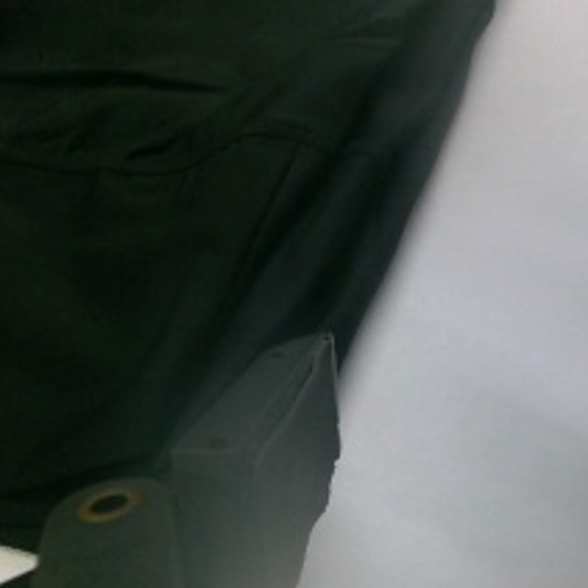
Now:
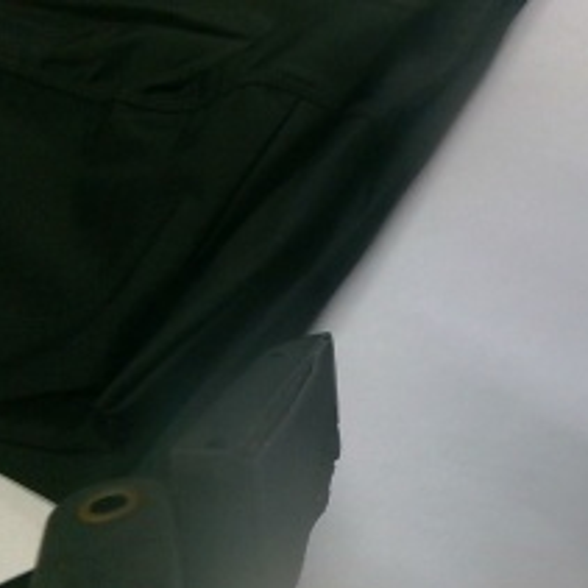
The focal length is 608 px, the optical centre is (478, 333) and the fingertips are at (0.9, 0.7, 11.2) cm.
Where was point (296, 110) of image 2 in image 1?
[297, 155]
